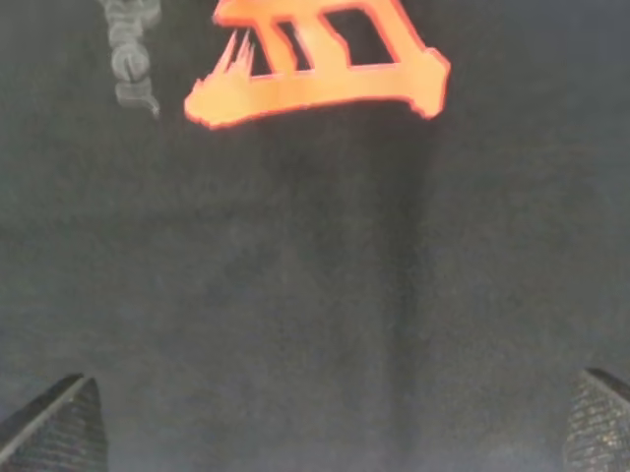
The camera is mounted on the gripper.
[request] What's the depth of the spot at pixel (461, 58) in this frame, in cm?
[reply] about 14.2cm
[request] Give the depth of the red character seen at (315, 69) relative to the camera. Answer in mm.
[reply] about 145mm
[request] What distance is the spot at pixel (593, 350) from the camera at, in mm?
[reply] about 156mm
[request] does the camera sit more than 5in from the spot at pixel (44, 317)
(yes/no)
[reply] yes
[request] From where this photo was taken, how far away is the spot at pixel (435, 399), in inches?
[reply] about 6.5in
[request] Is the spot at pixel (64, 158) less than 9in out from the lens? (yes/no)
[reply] yes
